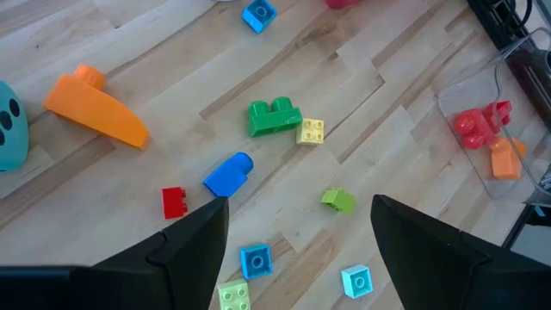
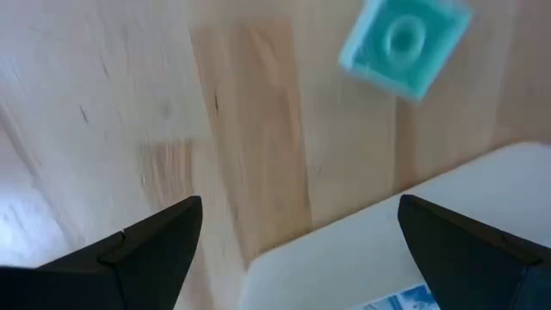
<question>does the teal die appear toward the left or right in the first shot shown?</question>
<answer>left</answer>
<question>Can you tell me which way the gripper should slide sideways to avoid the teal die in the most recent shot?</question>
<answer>left</answer>
